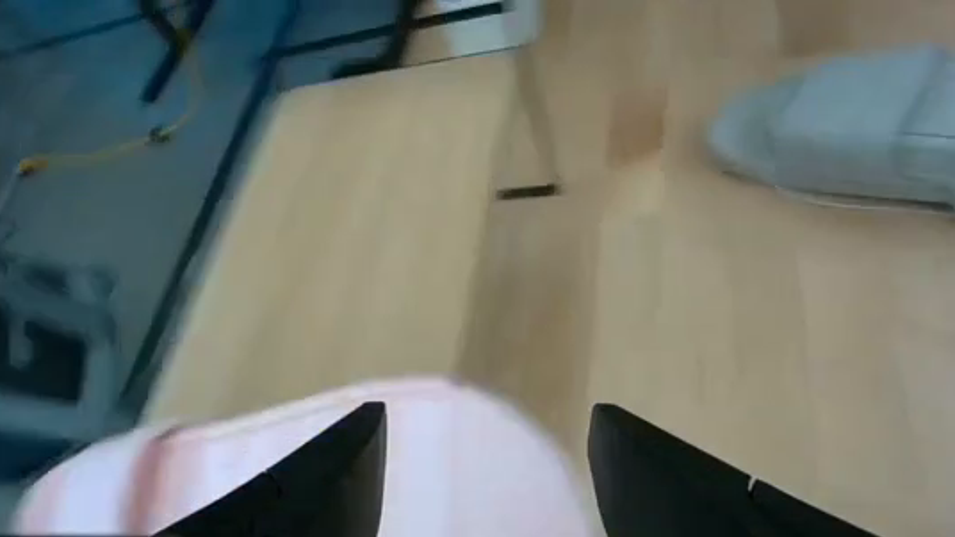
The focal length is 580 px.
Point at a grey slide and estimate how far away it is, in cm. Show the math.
Position in the image: (879, 125)
Edges: (856, 56), (856, 195)
Size in the image = 195 - 56 = 139 px
Actual size ≈ 9.6 cm
Distance = focal length · actual size / size in the image = 580 · 9.6 / 139 = 40.1 cm
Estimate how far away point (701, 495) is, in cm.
7.0
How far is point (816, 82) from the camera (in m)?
0.406
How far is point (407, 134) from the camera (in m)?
0.387
